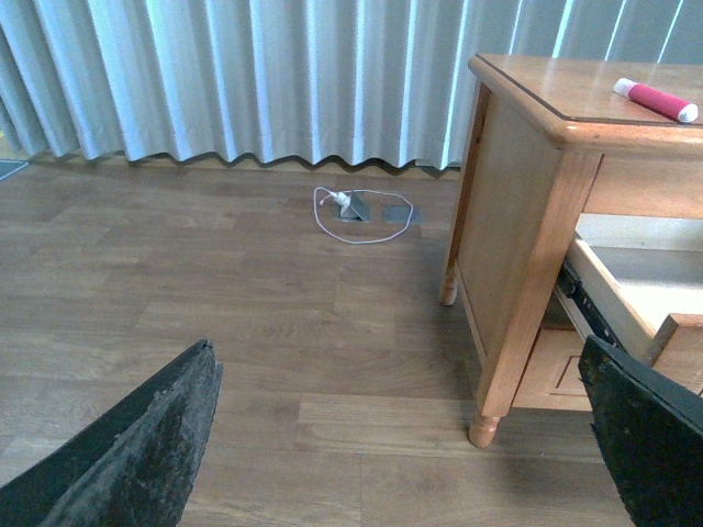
(1) Give the depth of the surface at (17, 458) relative to the camera. Tell me briefly.
Solution: From where the picture was taken, the surface at (17, 458) is about 654 millimeters away.
(2) Depth to the marker at (656, 99), please. Tell me briefly.
Solution: Looking through the camera, the marker at (656, 99) is about 411 millimeters away.
(3) What's the camera depth reading for the surface at (76, 223)? Tell me briefly.
Solution: The camera is separated from the surface at (76, 223) by 1258 millimeters.
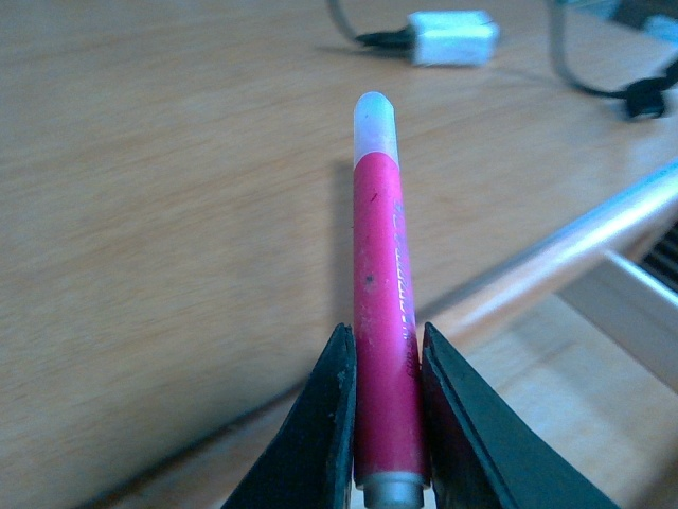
(4) Give the depth of the surface at (190, 111) relative to the camera. Tell me briefly.
Solution: From where the picture was taken, the surface at (190, 111) is about 230 millimeters away.
(5) Depth to the marker at (379, 296), please. Tell me briefly.
Solution: Looking through the camera, the marker at (379, 296) is about 103 millimeters away.
(6) What's the camera depth reading for the surface at (191, 301)? Tell me briefly.
Solution: The camera is separated from the surface at (191, 301) by 143 millimeters.
